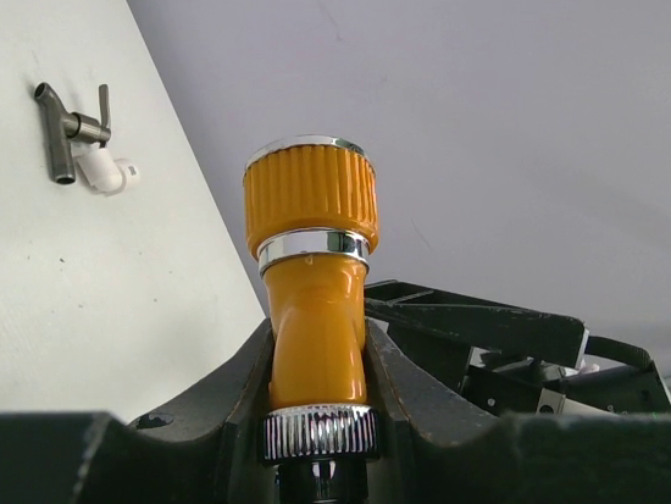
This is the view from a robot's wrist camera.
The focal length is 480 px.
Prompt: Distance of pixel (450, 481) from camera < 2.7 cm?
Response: nope

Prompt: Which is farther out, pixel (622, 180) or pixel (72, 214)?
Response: pixel (622, 180)

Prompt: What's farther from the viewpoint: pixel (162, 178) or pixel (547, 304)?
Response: pixel (547, 304)

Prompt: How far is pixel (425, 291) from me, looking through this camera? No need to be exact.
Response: 26 cm

